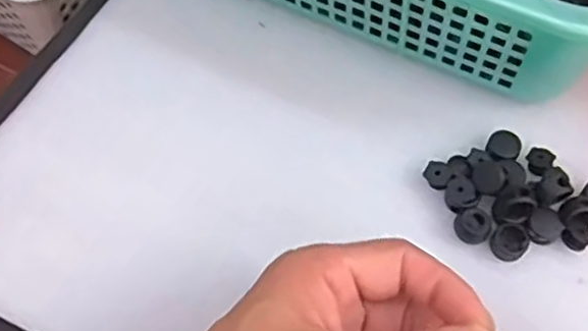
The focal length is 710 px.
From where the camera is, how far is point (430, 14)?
343 mm

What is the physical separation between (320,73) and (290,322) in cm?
18.2

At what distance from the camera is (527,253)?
34.1cm

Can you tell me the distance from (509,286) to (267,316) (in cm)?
13.8

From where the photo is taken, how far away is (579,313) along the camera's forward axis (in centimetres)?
32.8

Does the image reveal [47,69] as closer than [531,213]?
No

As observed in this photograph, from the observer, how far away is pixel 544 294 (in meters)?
0.332

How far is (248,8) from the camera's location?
1.353 ft

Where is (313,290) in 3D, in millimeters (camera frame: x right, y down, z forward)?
(7, 45, 257)

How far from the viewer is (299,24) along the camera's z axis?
0.408 metres

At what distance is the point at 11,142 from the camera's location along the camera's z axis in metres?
0.369

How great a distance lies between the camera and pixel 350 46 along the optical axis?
40.3 cm

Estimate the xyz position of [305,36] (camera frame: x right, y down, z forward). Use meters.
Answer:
(0.007, -0.075, 0.405)

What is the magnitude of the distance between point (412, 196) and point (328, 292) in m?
0.112

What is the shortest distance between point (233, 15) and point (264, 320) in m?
0.215

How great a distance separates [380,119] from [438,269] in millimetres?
131

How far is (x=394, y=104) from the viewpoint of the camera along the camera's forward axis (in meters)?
0.388

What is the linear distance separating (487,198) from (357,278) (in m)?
0.115

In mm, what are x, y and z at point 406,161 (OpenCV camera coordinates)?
(59, -2, 368)
